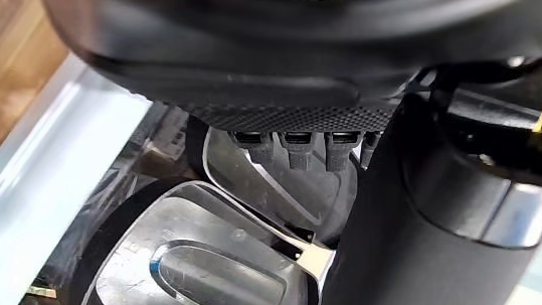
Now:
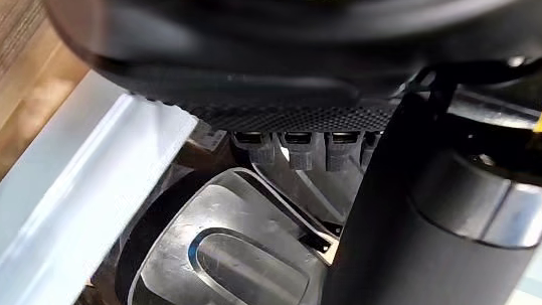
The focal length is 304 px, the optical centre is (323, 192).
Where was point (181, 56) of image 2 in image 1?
on the gripper
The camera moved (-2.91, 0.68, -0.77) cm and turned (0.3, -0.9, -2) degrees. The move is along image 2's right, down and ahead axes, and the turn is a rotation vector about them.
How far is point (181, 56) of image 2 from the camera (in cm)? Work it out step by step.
Same point in image 1: it moves with the camera, so can't triangulate
Estimated depth ≈ 5.6 cm
